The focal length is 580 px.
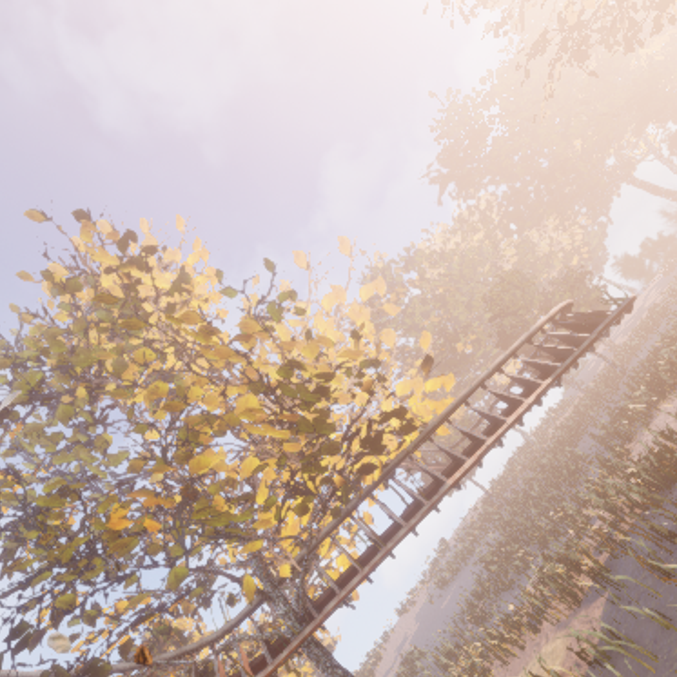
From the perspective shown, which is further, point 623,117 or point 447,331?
point 623,117

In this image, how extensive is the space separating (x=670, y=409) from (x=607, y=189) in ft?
166

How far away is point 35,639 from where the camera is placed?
12374 mm

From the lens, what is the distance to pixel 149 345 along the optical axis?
64.9 feet

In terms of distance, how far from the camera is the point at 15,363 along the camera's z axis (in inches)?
654

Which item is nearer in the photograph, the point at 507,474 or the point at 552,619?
the point at 552,619

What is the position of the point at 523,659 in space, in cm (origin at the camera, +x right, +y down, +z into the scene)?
(662, 1178, 2101)

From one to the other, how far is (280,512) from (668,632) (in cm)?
874

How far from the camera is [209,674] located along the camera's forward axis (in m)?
18.1

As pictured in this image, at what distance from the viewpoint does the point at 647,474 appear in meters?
18.7

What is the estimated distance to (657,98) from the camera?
60.8 meters

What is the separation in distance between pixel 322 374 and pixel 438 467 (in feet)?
92.3

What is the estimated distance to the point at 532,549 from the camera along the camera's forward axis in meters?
34.2

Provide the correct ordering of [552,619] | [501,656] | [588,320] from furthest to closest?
[501,656], [588,320], [552,619]

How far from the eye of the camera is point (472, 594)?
36.5m

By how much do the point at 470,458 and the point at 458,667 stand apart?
1810cm

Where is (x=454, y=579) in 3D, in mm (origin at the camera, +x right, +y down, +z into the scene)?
(10183, 21972, 51957)

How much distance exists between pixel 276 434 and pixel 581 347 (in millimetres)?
11029

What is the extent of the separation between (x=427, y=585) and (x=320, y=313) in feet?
173

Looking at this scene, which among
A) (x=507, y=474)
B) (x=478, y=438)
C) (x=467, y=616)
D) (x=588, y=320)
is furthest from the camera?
(x=507, y=474)

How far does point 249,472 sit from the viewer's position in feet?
46.4

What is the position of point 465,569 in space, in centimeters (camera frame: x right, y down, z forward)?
(1091, 2053, 5098)

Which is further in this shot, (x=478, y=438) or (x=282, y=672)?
(x=282, y=672)
